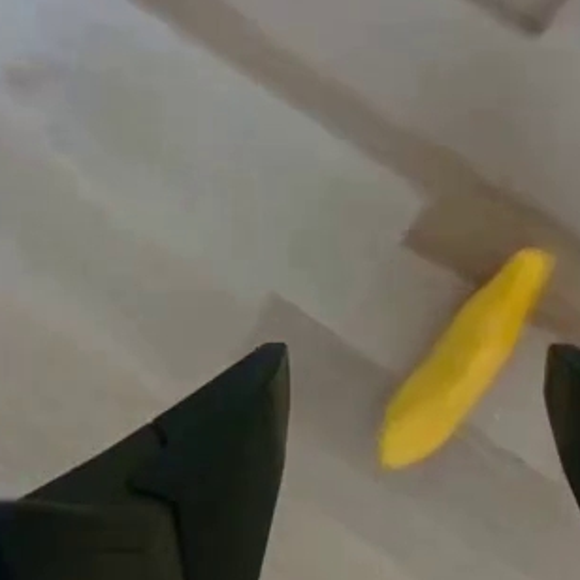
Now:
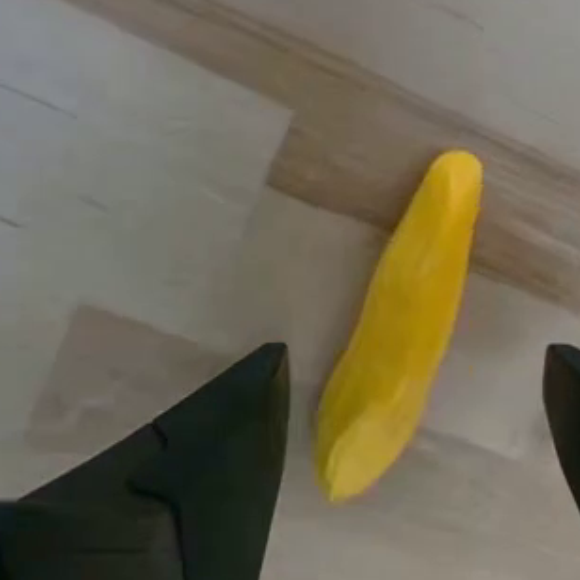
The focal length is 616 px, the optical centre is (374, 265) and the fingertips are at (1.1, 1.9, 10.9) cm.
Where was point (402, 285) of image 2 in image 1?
[479, 325]
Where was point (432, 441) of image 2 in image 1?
[490, 452]
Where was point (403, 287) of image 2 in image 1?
[480, 326]
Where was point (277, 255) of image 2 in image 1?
[400, 290]
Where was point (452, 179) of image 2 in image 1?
[526, 265]
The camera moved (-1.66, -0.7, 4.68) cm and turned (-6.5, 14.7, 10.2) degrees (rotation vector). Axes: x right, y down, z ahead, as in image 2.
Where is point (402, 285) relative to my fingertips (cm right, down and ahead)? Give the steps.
In image 1: (479, 325)
Lens distortion: small
With the camera's turn undone = (479, 325) rotated by (6.5, -14.7, -10.2) degrees = (323, 249)
Disparity in x = 323 − 402 = -79 px
Pixels from centre = 323 − 374 = -51 px
Depth = (focal length × move right − pixels from centre × move ahead) ÷ disparity = (616 × (-1.66) − (-51) × 4.68) ÷ (-79) = (-1022.56 − (-238.68)) ÷ (-79) = -783.88 ÷ (-79) = 9.9 cm
Right of the camera = (x − centre x) × depth ÷ focal length = (402 − 374) × 9.9 ÷ 616 = 0.4 cm
Down from the camera = (y − centre y) × depth ÷ focal length = (285 − 265) × 9.9 ÷ 616 = 0.3 cm
Offset = (right, down, depth) − fingertips = (0.4, 0.3, 9.9) − (1.1, 1.9, 10.9) = (-0.7, -1.6, -1.0) cm
Between the fingers? maybe
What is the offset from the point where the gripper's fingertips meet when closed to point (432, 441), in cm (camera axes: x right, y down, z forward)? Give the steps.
In image 1: (490, 452)
Lens distortion: small
With the camera's turn undone = (490, 452) rotated by (6.5, -14.7, -10.2) degrees = (354, 366)
Disparity in x = 354 − 432 = -78 px
Pixels from centre = 354 − 374 = -20 px
Depth = (focal length × move right − pixels from centre × move ahead) ÷ disparity = (616 × (-1.66) − (-20) × 4.68) ÷ (-78) = (-1022.56 − (-93.6)) ÷ (-78) = -928.96 ÷ (-78) = 11.9 cm
Right of the camera = (x − centre x) × depth ÷ focal length = (432 − 374) × 11.9 ÷ 616 = 1.1 cm
Down from the camera = (y − centre y) × depth ÷ focal length = (441 − 265) × 11.9 ÷ 616 = 3.4 cm
Offset = (right, down, depth) − fingertips = (1.1, 3.4, 11.9) − (1.1, 1.9, 10.9) = (0.0, 1.5, 1.0) cm
Between the fingers? no
